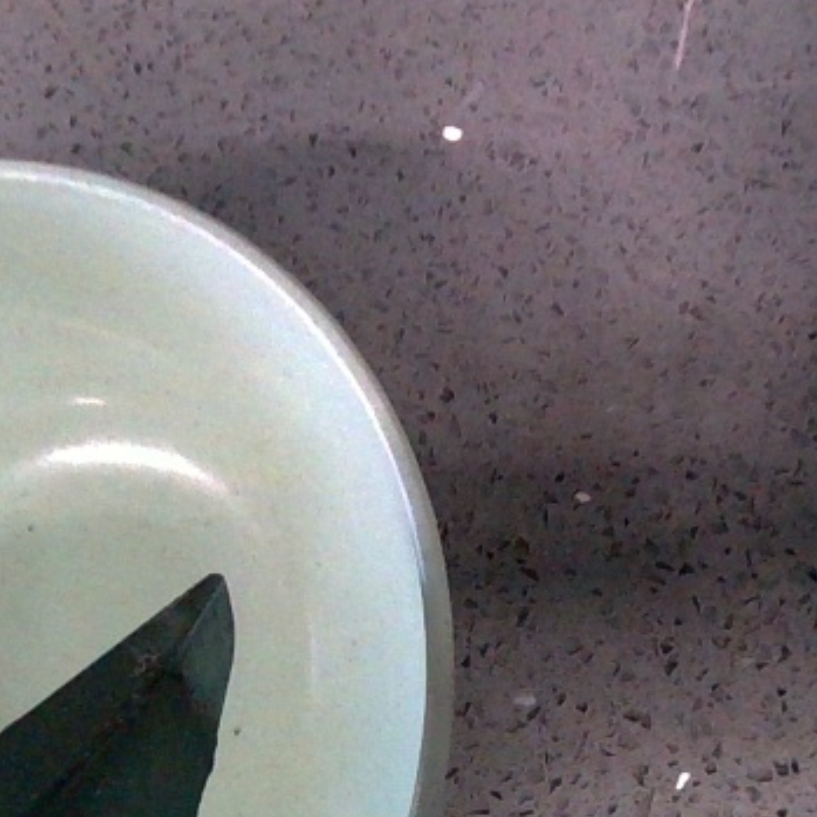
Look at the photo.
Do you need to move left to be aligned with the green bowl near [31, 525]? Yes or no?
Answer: Yes.
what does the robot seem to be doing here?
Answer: Possibly reaching into or over a bowl
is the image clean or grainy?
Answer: Somewhat grainy
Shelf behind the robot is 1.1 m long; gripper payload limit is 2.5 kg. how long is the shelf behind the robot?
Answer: The shelf behind the robot is 1.1 m long.
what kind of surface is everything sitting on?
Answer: It's a grey-brown speckled surface that looks like stone or terrazzo.
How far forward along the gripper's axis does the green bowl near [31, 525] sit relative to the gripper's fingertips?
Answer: 4.7 centimetres.
